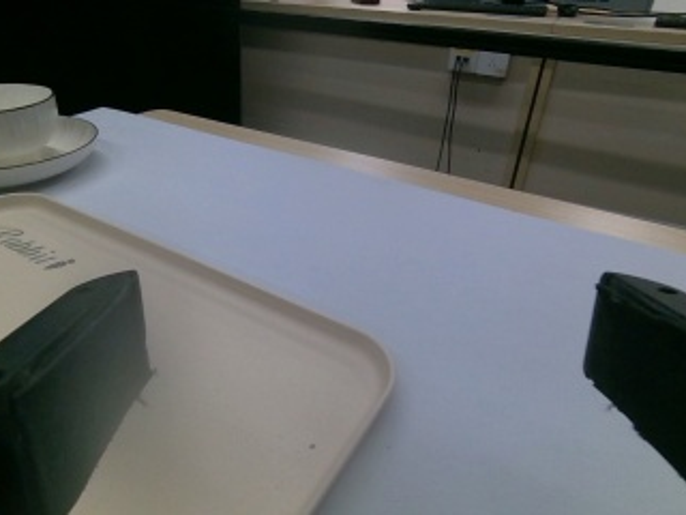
### Is the point at column 335, row 54 or is the point at column 678, row 262 the farther one from the camera?
the point at column 335, row 54

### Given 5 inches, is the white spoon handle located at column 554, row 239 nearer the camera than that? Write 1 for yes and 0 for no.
not visible

### Tell me the distance between the camera and the point at column 427, row 39. In inches, please.
42.0 inches

### Point to the tray.
column 245, row 395

